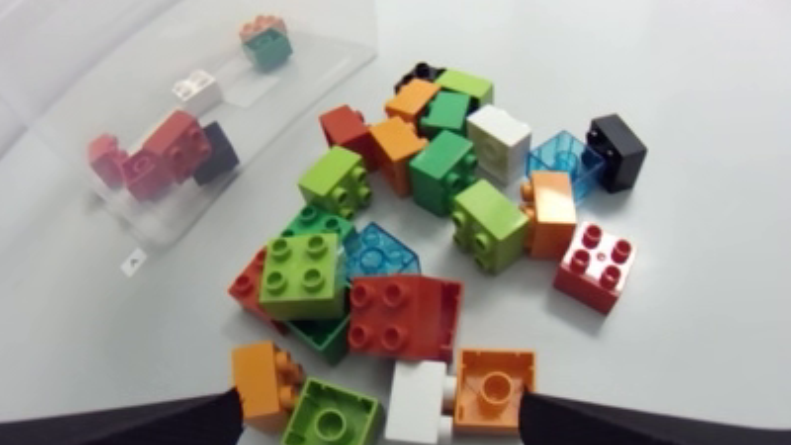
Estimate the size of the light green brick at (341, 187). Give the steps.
Real span ≈ 3.4 cm
Edge pixels: (316, 162), (361, 206)
Apparent span = √((361 − 316)² + (206 − 162)²) = 63 px
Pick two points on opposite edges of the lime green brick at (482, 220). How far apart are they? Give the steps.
Real span ≈ 4.1 cm
Edge pixels: (457, 195), (518, 256)
Apparent span = √((518 − 457)² + (256 − 195)²) = 86 px
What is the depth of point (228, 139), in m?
0.252
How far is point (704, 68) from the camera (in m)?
0.274
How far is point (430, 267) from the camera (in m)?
0.222
